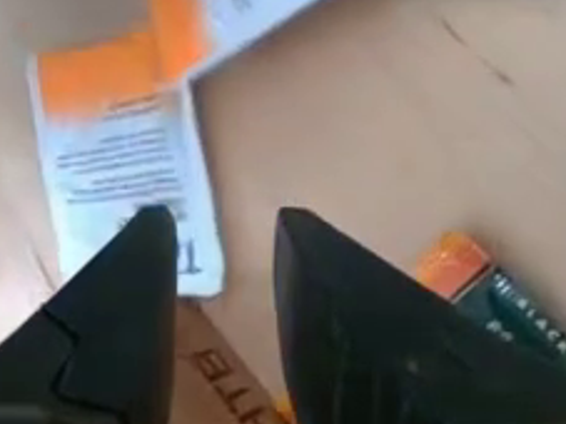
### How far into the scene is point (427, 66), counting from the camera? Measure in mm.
193 millimeters

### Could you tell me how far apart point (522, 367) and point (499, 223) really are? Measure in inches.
4.9 inches

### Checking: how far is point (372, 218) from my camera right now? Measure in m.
0.209 meters

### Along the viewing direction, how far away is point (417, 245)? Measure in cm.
20.3 centimeters

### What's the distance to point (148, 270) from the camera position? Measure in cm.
8.3 centimeters

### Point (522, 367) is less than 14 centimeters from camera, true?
yes

